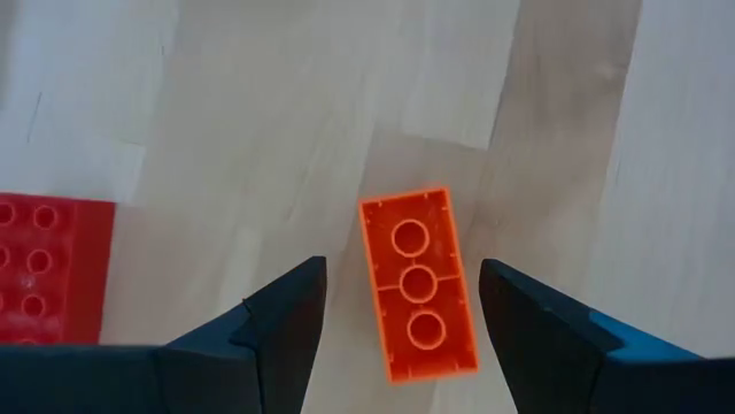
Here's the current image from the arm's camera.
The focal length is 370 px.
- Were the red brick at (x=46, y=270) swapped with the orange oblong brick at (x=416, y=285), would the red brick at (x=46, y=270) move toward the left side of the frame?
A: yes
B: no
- B: no
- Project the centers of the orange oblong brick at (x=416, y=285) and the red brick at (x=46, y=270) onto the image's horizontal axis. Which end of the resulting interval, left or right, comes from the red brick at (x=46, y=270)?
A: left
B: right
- A: left
